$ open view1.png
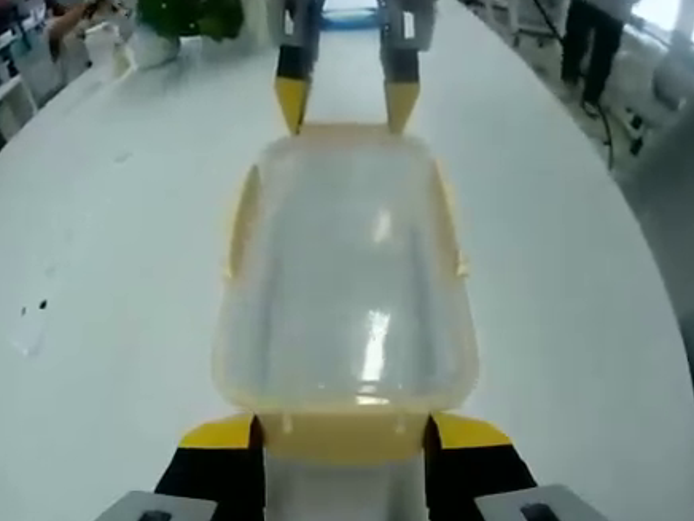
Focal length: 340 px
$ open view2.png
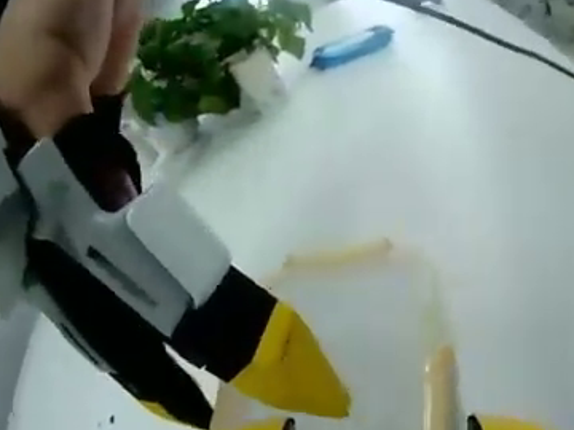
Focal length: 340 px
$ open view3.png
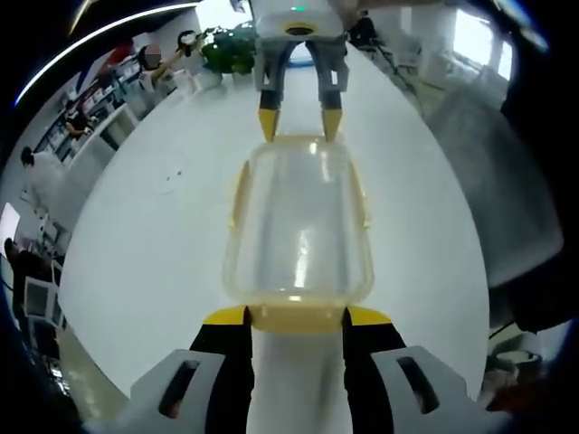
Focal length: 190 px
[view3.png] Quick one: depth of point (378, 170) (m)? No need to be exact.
0.31 metres

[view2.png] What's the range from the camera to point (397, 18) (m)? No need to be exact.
0.76 metres

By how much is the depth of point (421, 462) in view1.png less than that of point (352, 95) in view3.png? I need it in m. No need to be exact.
0.30 metres

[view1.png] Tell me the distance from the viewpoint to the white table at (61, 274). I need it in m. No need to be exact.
0.24 metres

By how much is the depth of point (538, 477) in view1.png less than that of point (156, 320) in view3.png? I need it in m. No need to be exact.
0.06 metres

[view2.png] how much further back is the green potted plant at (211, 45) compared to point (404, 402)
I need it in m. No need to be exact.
0.33 metres

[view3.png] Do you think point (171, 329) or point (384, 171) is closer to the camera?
point (171, 329)

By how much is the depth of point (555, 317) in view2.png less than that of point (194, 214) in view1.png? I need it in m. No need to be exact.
0.12 metres

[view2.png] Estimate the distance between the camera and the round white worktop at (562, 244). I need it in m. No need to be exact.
0.18 metres

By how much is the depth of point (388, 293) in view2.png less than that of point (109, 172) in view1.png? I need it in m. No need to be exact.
0.09 metres

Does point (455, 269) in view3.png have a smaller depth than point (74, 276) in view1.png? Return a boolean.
true

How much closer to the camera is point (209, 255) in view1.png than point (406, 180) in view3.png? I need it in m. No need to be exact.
0.04 metres

